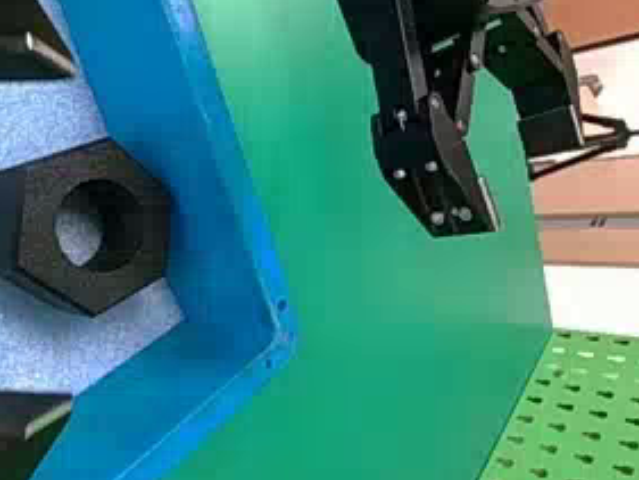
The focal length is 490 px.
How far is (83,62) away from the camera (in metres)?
0.302

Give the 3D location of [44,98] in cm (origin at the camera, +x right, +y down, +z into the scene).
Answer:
(-16.5, -8.5, 28.5)

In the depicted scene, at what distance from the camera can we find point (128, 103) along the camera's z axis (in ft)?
0.970

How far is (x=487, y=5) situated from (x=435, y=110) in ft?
0.127

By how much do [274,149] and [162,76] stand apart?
167 millimetres

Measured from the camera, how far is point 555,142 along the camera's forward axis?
0.249 m

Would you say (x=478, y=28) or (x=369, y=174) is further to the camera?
(x=369, y=174)

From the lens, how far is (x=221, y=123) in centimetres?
28.0

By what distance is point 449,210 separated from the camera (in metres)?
0.181

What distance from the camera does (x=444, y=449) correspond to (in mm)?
671

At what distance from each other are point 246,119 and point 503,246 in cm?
56.2

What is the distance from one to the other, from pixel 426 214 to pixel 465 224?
0.048 ft

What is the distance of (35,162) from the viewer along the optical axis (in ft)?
0.794

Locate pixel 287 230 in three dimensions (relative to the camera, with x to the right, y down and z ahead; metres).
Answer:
(-0.029, -0.008, 0.447)

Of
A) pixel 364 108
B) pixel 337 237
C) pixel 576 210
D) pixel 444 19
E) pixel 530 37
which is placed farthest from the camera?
pixel 576 210

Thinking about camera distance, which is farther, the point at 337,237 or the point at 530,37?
the point at 337,237

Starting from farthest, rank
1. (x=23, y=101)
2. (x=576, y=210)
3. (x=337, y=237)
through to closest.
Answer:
(x=576, y=210) > (x=337, y=237) > (x=23, y=101)

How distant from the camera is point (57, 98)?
0.958ft

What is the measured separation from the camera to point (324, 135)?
486mm

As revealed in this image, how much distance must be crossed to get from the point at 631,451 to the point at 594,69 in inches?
77.45

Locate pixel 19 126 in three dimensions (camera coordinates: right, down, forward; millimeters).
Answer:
(-173, -66, 274)

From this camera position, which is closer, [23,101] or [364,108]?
[23,101]

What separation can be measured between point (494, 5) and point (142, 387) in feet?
0.871
